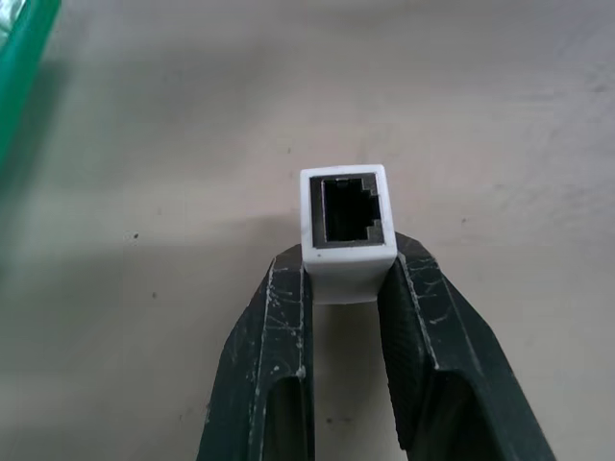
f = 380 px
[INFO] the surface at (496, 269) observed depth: 4.3 inches
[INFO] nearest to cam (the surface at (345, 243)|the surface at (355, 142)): the surface at (345, 243)
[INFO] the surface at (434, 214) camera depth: 4.6 inches
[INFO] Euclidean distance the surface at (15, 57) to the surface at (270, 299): 4.9 inches
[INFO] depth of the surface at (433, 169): 4.9 inches
